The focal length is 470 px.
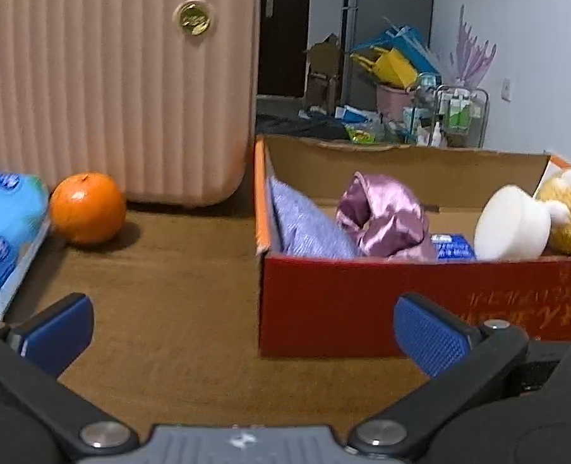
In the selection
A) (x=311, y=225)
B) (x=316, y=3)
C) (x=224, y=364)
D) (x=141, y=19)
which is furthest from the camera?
(x=316, y=3)

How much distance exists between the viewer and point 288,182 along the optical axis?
44.8cm

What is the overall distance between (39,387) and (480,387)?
75 millimetres

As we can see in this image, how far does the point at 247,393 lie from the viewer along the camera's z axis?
0.239 meters

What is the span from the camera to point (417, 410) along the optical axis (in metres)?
0.070

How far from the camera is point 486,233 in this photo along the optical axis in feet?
1.085

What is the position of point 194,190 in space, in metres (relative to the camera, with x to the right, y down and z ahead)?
(-0.080, -0.035, 0.407)

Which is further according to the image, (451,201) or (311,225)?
(451,201)

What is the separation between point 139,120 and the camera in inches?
14.81

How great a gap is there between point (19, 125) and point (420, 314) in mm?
392

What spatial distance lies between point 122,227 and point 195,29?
177mm

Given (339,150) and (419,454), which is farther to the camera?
(339,150)

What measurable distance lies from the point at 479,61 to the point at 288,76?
110.66 inches

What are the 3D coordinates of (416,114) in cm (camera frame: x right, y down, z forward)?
(63.6, -55.0, 216.0)

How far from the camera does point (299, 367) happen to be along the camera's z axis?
10.22 inches

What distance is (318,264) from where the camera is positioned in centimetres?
23.3

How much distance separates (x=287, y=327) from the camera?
0.831 ft

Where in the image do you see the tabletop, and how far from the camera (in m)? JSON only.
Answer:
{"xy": [172, 264], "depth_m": 0.344}
